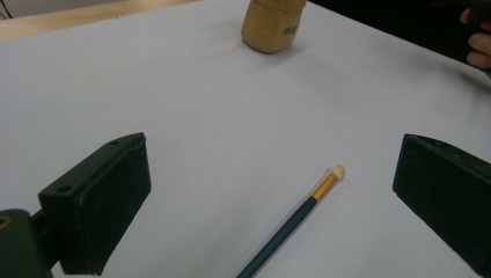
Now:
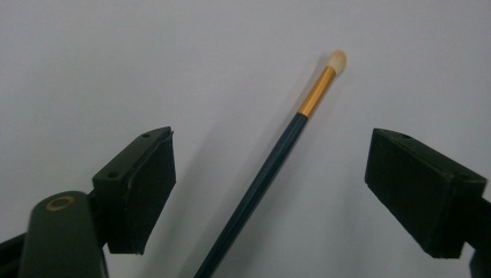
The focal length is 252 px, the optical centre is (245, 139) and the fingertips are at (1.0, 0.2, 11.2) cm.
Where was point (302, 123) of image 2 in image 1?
[313, 204]
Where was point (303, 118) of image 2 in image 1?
[314, 201]
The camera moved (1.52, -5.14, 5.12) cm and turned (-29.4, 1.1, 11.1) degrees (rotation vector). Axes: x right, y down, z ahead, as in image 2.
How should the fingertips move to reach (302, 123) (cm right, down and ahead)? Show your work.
Same point in image 1: (313, 204)
Lens distortion: small
Without the rotation = (313, 204) rotated by (29.4, -1.1, -11.1) degrees = (307, 58)
Disparity in y = 58 - 123 = -65 px
Pixels from centre = 58 - 139 = -81 px
Depth = (focal length · move down - pixels from centre · move ahead) / disparity = (252 · (-5.14) - (-81) · 5.12) / (-65) = (-1295.28 - (-414.72)) / (-65) = -880.56 / (-65) = 13.5 cm
Right of the camera = (x - centre x) · depth / focal length = (302 - 245) · 13.5 / 252 = 3.1 cm
Down from the camera = (y - centre y) · depth / focal length = (123 - 139) · 13.5 / 252 = -0.9 cm
From the fingertips = (right, down, depth) - fingertips = (3.1, -0.9, 13.5) - (1.0, 0.2, 11.2) = (2.1, -1.1, 2.3) cm
Between the fingers? no
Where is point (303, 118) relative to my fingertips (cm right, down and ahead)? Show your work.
Same point in image 1: (314, 201)
Lens distortion: small
Without the rotation = (314, 201) rotated by (29.4, -1.1, -11.1) degrees = (308, 55)
Disparity in y = 55 - 118 = -63 px
Pixels from centre = 55 - 139 = -84 px
Depth = (focal length · move down - pixels from centre · move ahead) / disparity = (252 · (-5.14) - (-84) · 5.12) / (-63) = (-1295.28 - (-430.08)) / (-63) = -865.2 / (-63) = 13.7 cm
Right of the camera = (x - centre x) · depth / focal length = (303 - 245) · 13.7 / 252 = 3.2 cm
Down from the camera = (y - centre y) · depth / focal length = (118 - 139) · 13.7 / 252 = -1.1 cm
From the fingertips = (right, down, depth) - fingertips = (3.2, -1.1, 13.7) - (1.0, 0.2, 11.2) = (2.2, -1.3, 2.5) cm
Between the fingers? no
